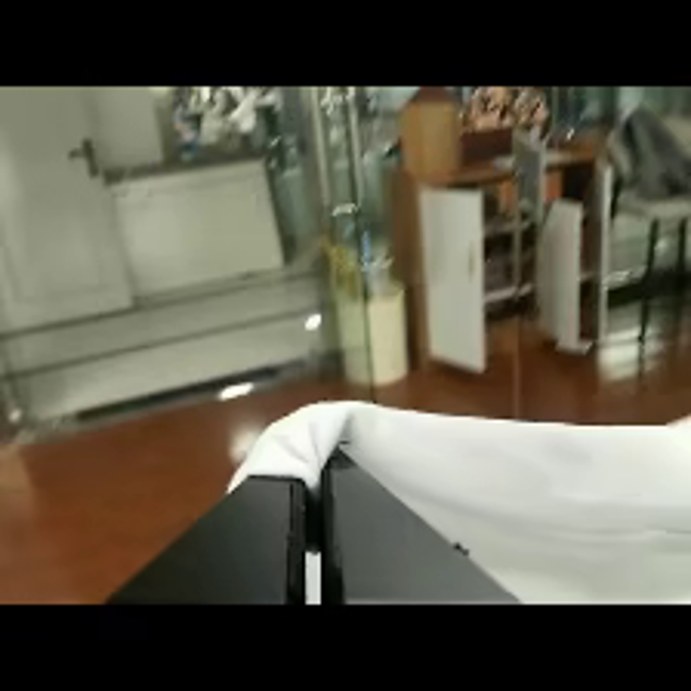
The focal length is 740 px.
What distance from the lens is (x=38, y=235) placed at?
2701mm

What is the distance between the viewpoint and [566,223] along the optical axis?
276.2 cm

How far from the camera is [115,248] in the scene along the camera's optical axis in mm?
2788

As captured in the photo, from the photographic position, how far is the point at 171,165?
272.3 cm

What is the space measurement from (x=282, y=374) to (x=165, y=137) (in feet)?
3.44

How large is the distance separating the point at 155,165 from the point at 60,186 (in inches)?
13.68

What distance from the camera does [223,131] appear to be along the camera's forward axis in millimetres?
2709

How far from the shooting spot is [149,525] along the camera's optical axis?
2229 mm

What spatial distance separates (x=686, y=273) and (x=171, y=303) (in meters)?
2.21

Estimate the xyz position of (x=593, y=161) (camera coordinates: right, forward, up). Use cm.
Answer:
(103.7, 282.6, 74.7)

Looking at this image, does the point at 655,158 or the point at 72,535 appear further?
the point at 655,158

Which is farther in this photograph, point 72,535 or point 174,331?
point 174,331

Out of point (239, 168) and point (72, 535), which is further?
point (239, 168)

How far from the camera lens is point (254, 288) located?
116.72 inches

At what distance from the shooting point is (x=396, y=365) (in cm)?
296.1

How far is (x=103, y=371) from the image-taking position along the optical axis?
293.6 centimetres

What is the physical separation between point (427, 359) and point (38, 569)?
1634 mm

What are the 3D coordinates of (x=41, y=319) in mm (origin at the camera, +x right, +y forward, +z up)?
(-1064, 2813, 145)

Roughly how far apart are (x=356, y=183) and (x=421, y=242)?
1.130ft

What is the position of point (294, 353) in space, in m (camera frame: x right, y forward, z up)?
(-0.114, 3.088, 0.018)

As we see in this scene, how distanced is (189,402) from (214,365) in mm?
182
